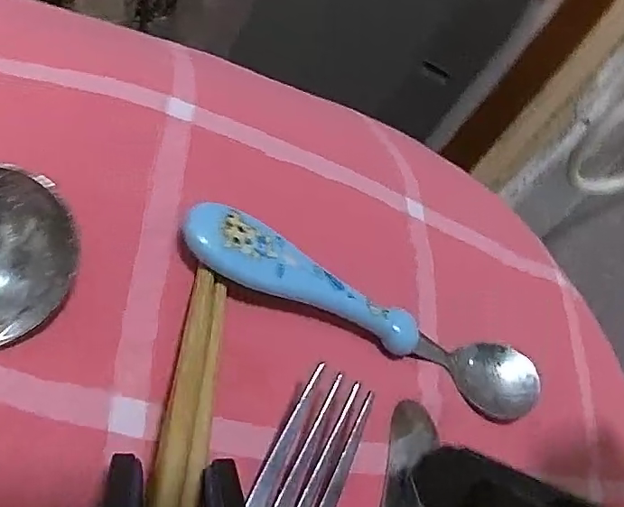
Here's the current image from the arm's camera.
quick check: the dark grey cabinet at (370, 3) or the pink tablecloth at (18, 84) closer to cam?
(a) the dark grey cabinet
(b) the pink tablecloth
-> b
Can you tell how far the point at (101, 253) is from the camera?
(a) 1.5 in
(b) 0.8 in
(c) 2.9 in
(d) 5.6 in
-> d
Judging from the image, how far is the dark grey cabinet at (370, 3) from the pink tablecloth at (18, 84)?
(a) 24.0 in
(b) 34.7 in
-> b
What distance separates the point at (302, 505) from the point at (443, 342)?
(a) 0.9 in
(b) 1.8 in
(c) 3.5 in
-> c
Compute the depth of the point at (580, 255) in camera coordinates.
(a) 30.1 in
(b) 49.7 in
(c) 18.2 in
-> a
